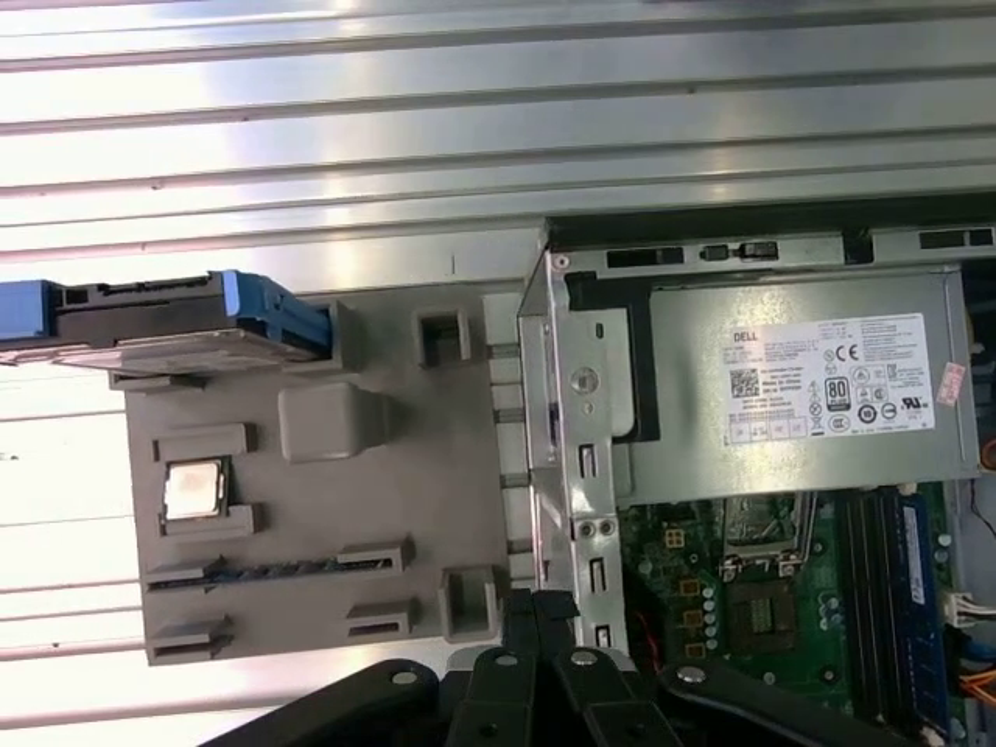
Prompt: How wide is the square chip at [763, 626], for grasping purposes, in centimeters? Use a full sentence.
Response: The span of the square chip at [763, 626] from edge to edge is 4.0 centimeters.

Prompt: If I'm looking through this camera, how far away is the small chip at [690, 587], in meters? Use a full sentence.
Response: The small chip at [690, 587] lies at roughly 0.356 meters from the camera.

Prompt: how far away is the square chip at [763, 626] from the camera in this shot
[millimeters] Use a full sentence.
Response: In camera coordinates, the square chip at [763, 626] has a depth of 357 millimeters.

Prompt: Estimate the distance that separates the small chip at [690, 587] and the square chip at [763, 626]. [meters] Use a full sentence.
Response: The segment joining the small chip at [690, 587] and the square chip at [763, 626] has a length of 0.049 meters.

